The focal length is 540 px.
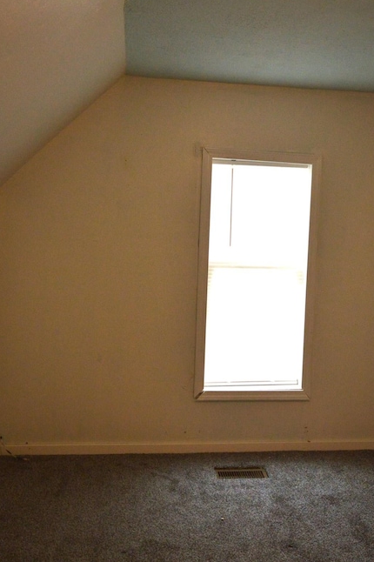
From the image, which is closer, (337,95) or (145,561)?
(145,561)

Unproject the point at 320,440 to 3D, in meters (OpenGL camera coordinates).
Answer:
(0.92, -1.10, -3.72)

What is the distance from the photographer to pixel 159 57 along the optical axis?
2.90m

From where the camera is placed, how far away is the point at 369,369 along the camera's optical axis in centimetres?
370

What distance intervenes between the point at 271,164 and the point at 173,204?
0.70 meters

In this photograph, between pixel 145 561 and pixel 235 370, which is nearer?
pixel 145 561

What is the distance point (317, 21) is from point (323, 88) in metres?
1.24

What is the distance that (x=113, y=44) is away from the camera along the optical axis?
2547 mm

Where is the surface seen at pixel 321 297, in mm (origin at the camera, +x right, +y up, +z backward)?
(909, -113, -3607)

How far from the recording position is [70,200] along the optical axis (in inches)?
134

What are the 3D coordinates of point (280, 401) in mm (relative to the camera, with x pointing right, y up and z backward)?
(637, -815, -3653)

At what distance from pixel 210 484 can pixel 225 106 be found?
2.33 metres

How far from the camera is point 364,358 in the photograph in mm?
3686

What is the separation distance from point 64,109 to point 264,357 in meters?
2.03

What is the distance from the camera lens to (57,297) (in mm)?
3458

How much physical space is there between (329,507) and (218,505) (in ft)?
2.01

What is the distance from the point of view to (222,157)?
3.45 m

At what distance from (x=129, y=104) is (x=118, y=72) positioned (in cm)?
25

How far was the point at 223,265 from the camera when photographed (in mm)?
3605

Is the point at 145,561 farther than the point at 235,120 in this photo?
No

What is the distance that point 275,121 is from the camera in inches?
136
